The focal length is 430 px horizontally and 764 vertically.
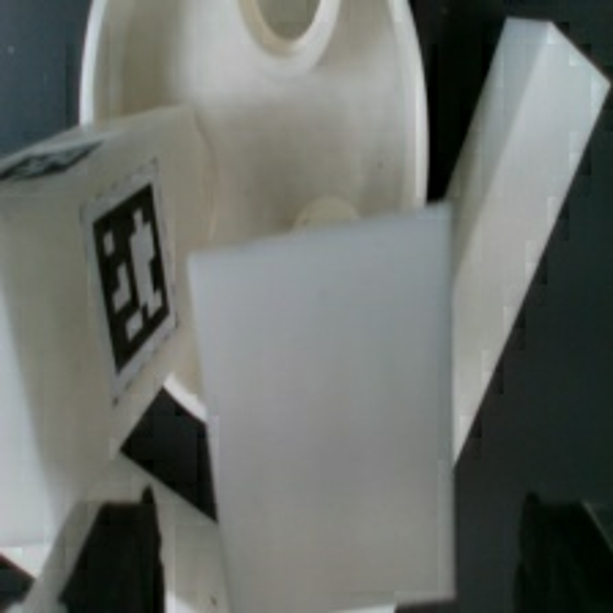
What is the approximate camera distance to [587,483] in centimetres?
17.9

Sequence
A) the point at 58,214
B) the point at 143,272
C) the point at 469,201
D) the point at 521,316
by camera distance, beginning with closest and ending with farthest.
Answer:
the point at 58,214 < the point at 143,272 < the point at 469,201 < the point at 521,316

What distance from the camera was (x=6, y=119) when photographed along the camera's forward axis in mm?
153

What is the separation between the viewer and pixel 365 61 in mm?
135

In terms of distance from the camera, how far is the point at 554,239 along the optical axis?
0.159m

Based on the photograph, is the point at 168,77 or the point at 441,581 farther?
the point at 168,77

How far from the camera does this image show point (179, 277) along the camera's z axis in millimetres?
119

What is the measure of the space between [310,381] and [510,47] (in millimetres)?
107

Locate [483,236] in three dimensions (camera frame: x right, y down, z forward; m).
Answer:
(0.051, -0.011, 0.128)

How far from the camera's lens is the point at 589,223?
157 millimetres

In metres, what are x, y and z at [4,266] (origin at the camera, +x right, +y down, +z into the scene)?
(-0.050, -0.003, 0.071)

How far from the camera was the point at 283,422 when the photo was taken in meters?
0.063

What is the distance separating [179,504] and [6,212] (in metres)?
0.123

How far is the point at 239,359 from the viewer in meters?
0.061

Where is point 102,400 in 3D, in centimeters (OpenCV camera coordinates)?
(-4.4, 1.2, 9.2)

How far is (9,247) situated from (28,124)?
0.328 feet

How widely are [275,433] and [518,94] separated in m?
0.098

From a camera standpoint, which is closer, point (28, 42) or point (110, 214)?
point (110, 214)

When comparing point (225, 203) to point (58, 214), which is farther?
point (225, 203)

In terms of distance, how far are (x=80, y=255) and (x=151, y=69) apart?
6.3 centimetres

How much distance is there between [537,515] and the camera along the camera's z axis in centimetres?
7.8

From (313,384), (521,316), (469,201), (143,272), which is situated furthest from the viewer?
(521,316)
